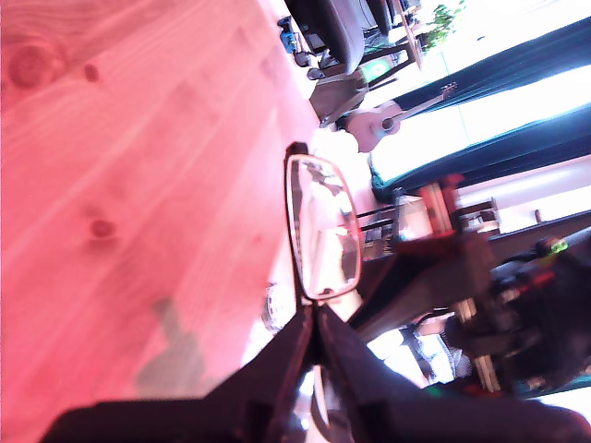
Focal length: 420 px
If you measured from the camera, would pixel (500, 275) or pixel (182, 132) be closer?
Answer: pixel (500, 275)
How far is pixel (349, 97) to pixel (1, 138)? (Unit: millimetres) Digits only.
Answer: 2849
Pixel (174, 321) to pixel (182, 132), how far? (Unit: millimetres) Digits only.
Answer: 149
